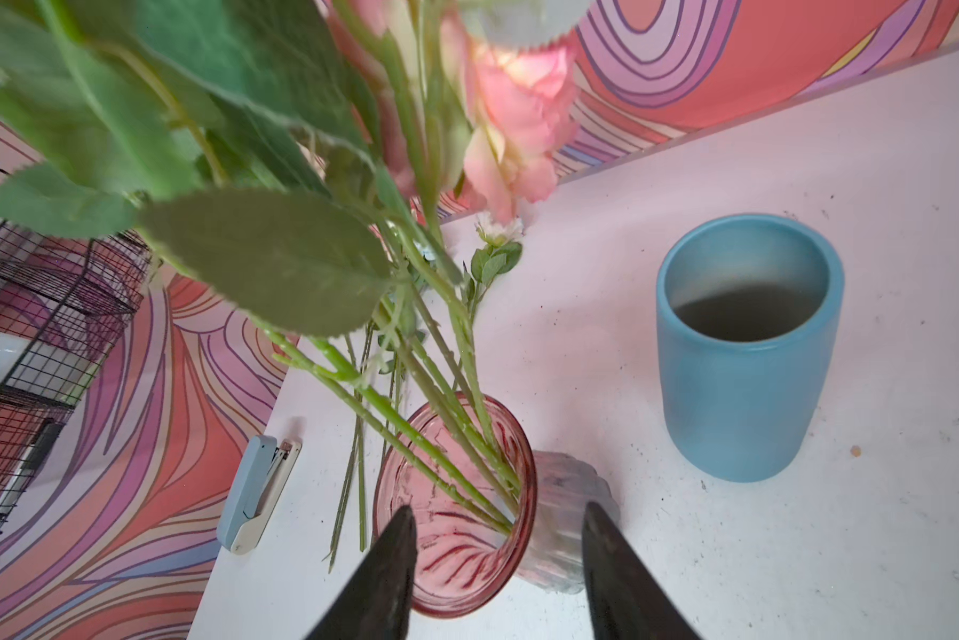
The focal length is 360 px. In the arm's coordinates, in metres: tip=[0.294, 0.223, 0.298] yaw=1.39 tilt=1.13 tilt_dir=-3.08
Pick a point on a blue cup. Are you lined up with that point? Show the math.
Blue cup: at (744, 355)
Going straight down, the gripper lands at: (650, 568)
Offset right in the image ≈ 0.081 m
Offset up in the image ≈ 0.064 m
Image right, in the arm's axes = (cos(yaw), sin(yaw)) = (cos(1.39), sin(1.39)) = (0.180, 0.984)
Image up, in the arm's axes = (-sin(yaw), cos(yaw)) = (-0.984, 0.180)
Move = offset right · image right + offset up · image up = 0.081 · (0.180, 0.984) + 0.064 · (-0.984, 0.180) = (-0.048, 0.091) m
Goal = tip + move = (0.294, 0.223) + (-0.048, 0.091) = (0.246, 0.314) m
Length of the move = √((-0.048)² + 0.091²) = 0.103 m
Lined up (within 0.02 m)? 0.103 ≥ 0.02, so no
